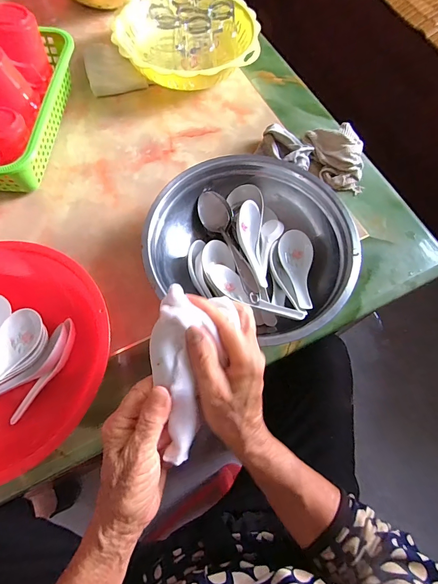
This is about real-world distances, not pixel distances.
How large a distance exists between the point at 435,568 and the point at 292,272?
31.9 centimetres

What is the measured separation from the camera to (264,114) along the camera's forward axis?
1.865ft

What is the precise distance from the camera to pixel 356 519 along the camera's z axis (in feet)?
0.97

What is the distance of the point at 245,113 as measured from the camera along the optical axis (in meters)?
0.57

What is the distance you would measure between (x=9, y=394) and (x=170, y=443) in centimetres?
23.1

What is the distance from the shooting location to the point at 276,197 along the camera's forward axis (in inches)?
18.76

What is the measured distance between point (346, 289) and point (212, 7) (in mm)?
508

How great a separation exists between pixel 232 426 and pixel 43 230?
392 mm

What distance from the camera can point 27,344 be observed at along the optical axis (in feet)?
1.25

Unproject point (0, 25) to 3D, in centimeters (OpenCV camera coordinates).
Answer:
(-30.7, -37.5, 45.8)

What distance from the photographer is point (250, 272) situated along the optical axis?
0.42 meters

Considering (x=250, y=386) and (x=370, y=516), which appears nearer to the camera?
(x=250, y=386)

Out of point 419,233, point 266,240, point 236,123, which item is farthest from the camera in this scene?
point 236,123

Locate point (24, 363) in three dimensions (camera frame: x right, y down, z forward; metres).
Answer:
(-0.220, 0.081, 0.367)

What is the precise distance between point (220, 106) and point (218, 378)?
51.1 cm

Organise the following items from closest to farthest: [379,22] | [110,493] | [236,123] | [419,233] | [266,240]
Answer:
[110,493], [266,240], [419,233], [236,123], [379,22]

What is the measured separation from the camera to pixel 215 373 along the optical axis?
26.2 cm

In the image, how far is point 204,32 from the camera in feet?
1.71

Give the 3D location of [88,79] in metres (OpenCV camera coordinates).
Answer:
(-0.235, -0.383, 0.586)

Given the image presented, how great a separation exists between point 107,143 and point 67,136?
0.07m

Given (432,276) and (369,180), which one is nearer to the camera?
(432,276)

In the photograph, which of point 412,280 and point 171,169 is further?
point 171,169

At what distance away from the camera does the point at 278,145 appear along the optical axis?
52.4 cm
